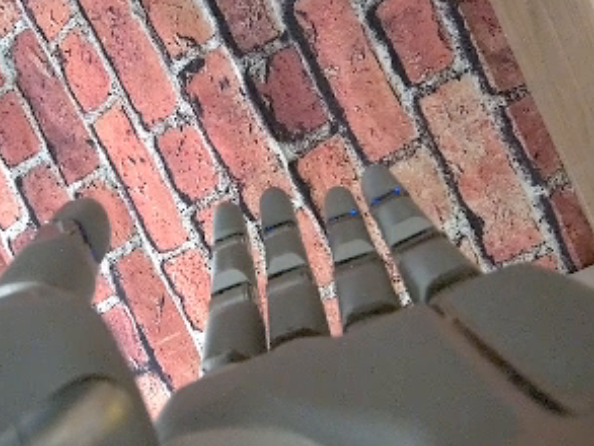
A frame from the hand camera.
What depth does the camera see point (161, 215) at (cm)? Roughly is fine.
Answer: 54
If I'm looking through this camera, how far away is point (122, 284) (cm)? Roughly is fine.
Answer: 55
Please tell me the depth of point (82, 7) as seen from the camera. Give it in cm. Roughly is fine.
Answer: 51
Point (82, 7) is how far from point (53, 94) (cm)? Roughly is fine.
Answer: 10
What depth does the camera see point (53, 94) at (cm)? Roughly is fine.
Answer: 53
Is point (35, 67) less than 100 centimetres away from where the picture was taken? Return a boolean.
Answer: true
